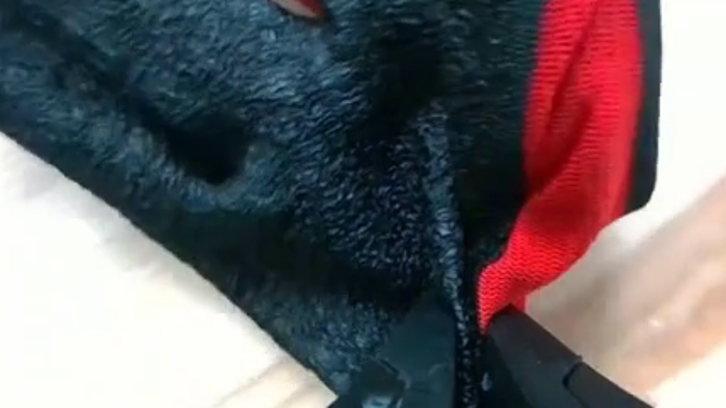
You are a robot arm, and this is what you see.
**Estimate the camera's range to the point at (273, 159). Measure in metres. Reply in plain English.**
The photo places the point at (273, 159) at a depth of 0.107 metres.

**What is the distance between the camera and the point at (41, 324) (metres)? Reply in plain English.**
Looking through the camera, the point at (41, 324) is about 0.118 metres away.

**How far is the point at (56, 251) from where the picture was taken (metres)? Reply in plain English.**
Judging by eye, the point at (56, 251) is 0.116 metres from the camera.

**Can you tell if the point at (621, 205) is more than 0.074 metres away from the camera?**
Yes.

**For the point at (36, 207) and the point at (623, 78), whose distance to the camera is larger? Reply in plain English.**
Of the point at (36, 207) and the point at (623, 78), the more distant from the viewpoint is the point at (36, 207).

**Please tell me the depth of the point at (344, 73) as seen from the camera. Measure in metres. Reply in plain English.**
The point at (344, 73) has a depth from the camera of 0.104 metres.

**Tell me the distance between the point at (623, 78) and the point at (621, 205). Measure in metres. Reply in plain English.**
A straight line from the point at (623, 78) to the point at (621, 205) would be 0.024 metres long.

**How long would a straight line from the point at (56, 251) to the point at (273, 159) be (metres)? Reply in plain English.**
A straight line from the point at (56, 251) to the point at (273, 159) would be 0.050 metres long.

